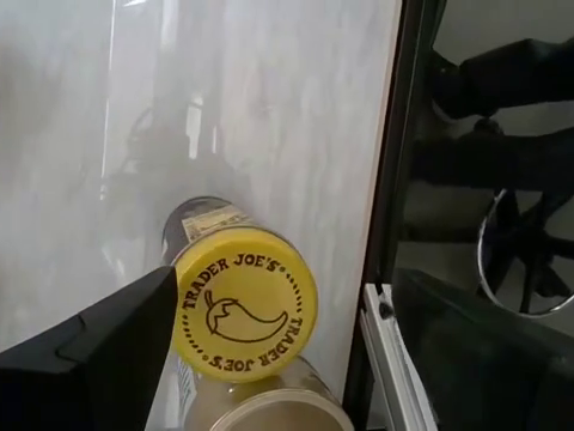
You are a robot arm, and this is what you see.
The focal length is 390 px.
<question>Give the depth of the yellow-lidded dark jar @ (242, 297) relative to the camera.</question>
<answer>11.5 centimetres.</answer>
<question>What is the distance between the camera and the spot at (264, 275)?</question>
<answer>11.5 centimetres.</answer>
<question>How far from the camera would you say the spot at (232, 208) is?</question>
<answer>17.4 centimetres.</answer>
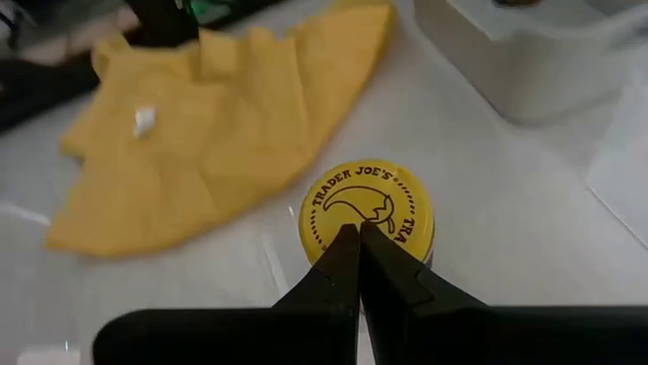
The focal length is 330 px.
<question>Give the depth of the spot at (590, 166) relative to the camera.</question>
<answer>20.1 centimetres.</answer>
<question>What is the distance between the camera and the spot at (301, 250)?</question>
<answer>21.7 centimetres.</answer>
<question>How far from the camera would you say the spot at (310, 98) is?</question>
<answer>25.9 centimetres.</answer>
